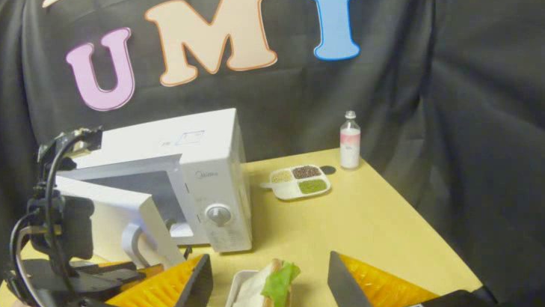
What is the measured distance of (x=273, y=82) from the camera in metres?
0.701

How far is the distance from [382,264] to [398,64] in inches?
28.24

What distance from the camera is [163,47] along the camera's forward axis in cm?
59.9

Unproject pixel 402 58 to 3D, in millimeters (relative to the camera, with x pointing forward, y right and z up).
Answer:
(693, 459, 383)

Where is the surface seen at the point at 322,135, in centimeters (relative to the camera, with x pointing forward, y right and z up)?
(79.9, 17.0, 6.8)

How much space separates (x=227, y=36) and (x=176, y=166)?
477mm

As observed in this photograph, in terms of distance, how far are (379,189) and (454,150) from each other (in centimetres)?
39.7

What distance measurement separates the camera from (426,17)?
585 millimetres

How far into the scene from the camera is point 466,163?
2.043 feet

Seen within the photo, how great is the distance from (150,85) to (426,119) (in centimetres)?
97.5

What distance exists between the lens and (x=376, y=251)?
1.277 feet

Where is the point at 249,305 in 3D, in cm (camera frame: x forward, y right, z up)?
(24.3, -2.8, -21.4)

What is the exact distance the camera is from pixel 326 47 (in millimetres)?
661

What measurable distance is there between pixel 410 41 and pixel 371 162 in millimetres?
539

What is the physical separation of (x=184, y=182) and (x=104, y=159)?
6.93 inches

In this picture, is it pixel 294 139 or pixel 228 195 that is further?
pixel 294 139

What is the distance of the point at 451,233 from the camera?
698mm

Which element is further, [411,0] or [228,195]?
[411,0]

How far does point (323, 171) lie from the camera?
0.692 metres

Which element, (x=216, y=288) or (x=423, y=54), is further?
(x=423, y=54)

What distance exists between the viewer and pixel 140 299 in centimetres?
7.9
